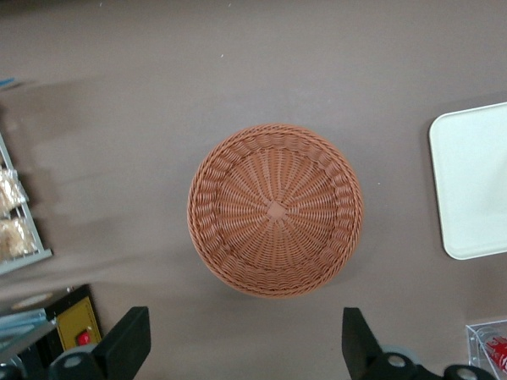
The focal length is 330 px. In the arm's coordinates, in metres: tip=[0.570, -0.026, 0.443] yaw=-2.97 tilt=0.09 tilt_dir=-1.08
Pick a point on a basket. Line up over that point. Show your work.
Basket: at (274, 210)
Going straight down, the gripper lands at: (271, 216)
Gap right in the picture ≈ 0.005 m
Gap up in the picture ≈ 0.012 m
Picture right, in the arm's axes = (cos(yaw), sin(yaw)) = (cos(-2.97), sin(-2.97)) = (-0.985, -0.171)
Picture up, in the arm's axes = (-sin(yaw), cos(yaw)) = (0.171, -0.985)
Move = gap right × picture right + gap up × picture up = 0.005 × (-0.985, -0.171) + 0.012 × (0.171, -0.985) = (-0.003, -0.013) m
New position = tip + move = (0.570, -0.026) + (-0.003, -0.013) = (0.567, -0.039) m
Length of the move = √((-0.003)² + (-0.013)²) = 0.013 m
Already lined up (within 0.02 m)? 0.013 < 0.02, so yes
